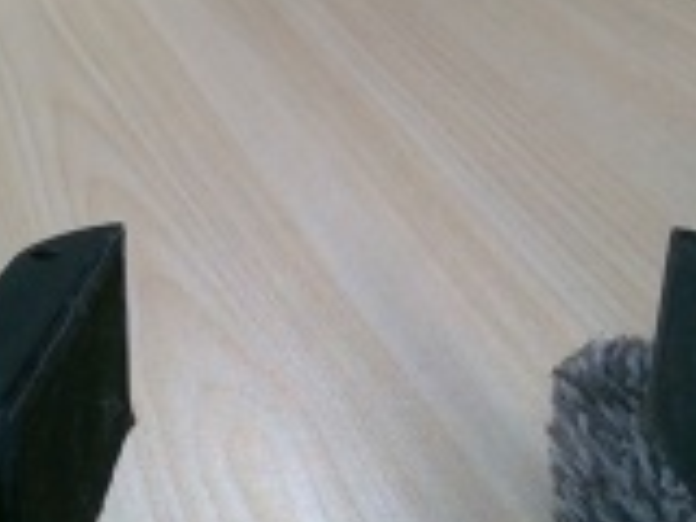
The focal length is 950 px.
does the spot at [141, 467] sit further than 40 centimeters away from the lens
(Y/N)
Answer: N.
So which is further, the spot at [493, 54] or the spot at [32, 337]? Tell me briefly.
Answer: Looks like the spot at [493, 54].
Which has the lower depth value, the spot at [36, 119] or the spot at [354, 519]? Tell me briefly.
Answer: I'd say the spot at [354, 519].
